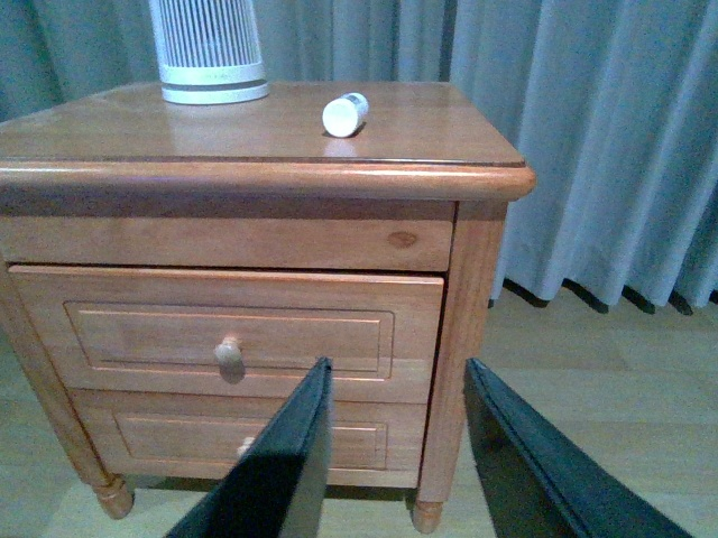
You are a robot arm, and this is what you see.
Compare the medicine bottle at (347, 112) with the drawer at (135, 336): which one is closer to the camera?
The medicine bottle is closest.
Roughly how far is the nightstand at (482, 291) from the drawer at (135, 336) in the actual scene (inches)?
It comes to 12.5 inches.
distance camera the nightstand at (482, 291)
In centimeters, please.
37.1 centimeters from the camera.
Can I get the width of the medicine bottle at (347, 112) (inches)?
I'd estimate 1.2 inches.
